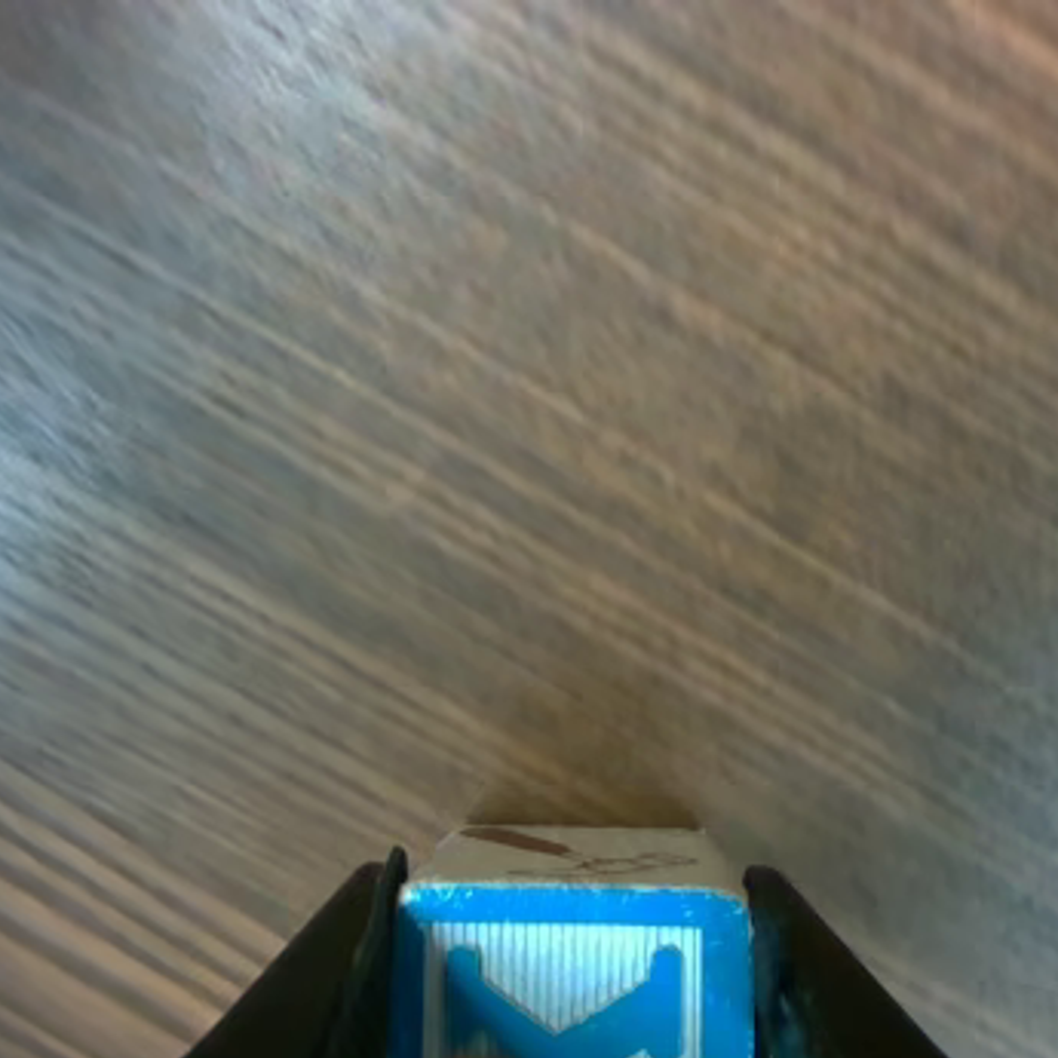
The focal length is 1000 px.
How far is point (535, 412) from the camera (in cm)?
9.8
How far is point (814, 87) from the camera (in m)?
0.087
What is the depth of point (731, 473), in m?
0.098
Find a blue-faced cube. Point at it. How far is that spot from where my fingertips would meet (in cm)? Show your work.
Where the fingertips would meet: at (571, 914), depth: about 9.5 cm
Blue-faced cube: at (571, 982), depth: about 7.8 cm
Ahead = object depth - fingertip depth = 7.8 - 9.5 = -1.7 cm
Right of the fingertips: about 0.0 cm
Down from the fingertips: about -0.1 cm
Total distance = sqrt(ahead^2 + right^2 + down^2) = sqrt((-1.7)^2 + 0.0^2 + (-0.1)^2) = 1.7 cm
